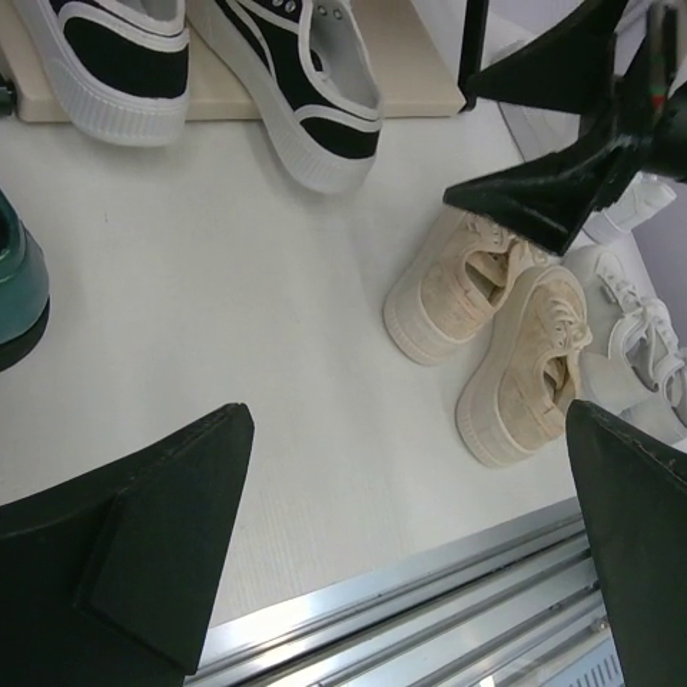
The black-and-white sneaker near (115, 56) is located 0.306 metres from the end effector's fingertips.
The beige sneaker near (515, 401) is located 0.335 metres from the end effector's fingertips.
